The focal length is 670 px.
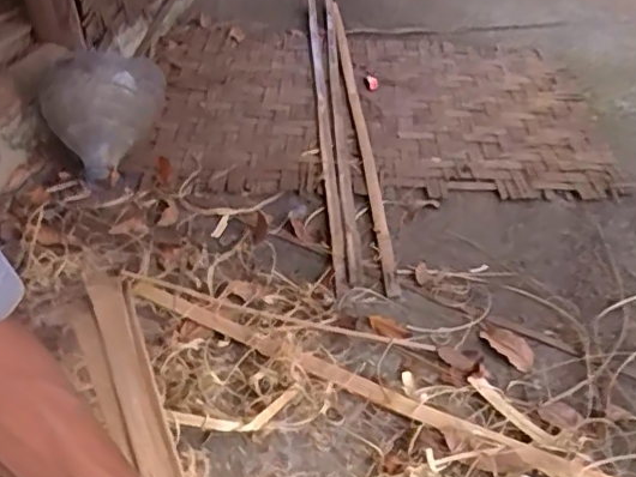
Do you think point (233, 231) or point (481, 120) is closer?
point (233, 231)

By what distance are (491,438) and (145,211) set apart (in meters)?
0.717

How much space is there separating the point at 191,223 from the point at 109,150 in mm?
206

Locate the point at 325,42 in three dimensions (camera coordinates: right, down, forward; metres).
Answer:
(0.021, -0.519, 1.779)

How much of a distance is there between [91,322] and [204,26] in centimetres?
138.2

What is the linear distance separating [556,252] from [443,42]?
809 mm

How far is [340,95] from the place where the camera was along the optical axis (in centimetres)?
158.8

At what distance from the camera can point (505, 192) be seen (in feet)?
4.427

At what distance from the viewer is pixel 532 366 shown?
3.239 ft

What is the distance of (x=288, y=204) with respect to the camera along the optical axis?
127.8 centimetres

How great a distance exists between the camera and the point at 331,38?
1795mm

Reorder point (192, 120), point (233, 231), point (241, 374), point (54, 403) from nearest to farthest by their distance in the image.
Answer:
point (54, 403) → point (241, 374) → point (233, 231) → point (192, 120)

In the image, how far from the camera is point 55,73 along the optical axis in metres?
1.224

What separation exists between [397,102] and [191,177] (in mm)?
547

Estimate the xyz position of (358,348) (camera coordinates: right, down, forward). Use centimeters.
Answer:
(6.0, 16.4, 100.4)

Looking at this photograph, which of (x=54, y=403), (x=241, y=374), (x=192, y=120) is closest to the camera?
(x=54, y=403)

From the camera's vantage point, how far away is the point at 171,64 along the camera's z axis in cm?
165.5

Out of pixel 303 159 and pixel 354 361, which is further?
pixel 303 159

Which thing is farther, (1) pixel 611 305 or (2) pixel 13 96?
(2) pixel 13 96

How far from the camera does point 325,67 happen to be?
1.673 metres

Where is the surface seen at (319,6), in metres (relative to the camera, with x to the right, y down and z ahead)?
(0.005, -0.662, 1.916)

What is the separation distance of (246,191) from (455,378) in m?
0.548

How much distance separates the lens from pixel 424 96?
1567mm
